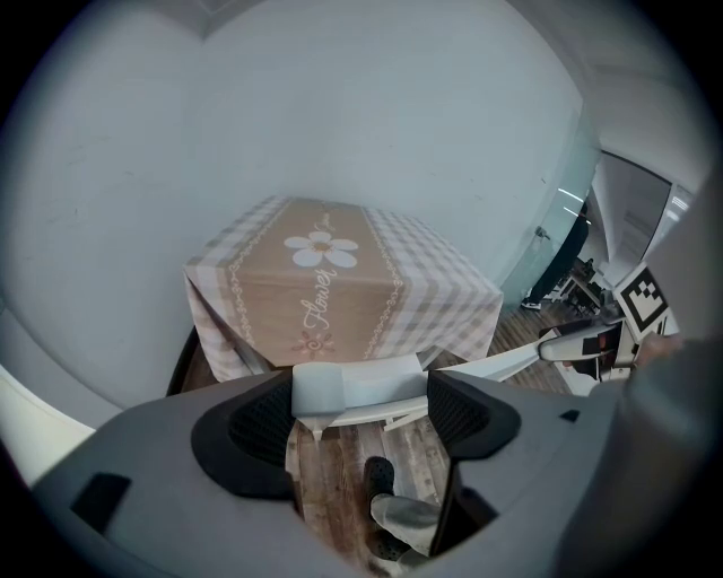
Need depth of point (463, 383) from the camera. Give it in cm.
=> 7.6
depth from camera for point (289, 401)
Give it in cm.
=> 8.6
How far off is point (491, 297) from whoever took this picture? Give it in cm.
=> 43.3
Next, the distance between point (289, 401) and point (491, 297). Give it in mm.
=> 547
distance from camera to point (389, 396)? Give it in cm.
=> 9.6
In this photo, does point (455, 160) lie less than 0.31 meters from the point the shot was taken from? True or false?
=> False
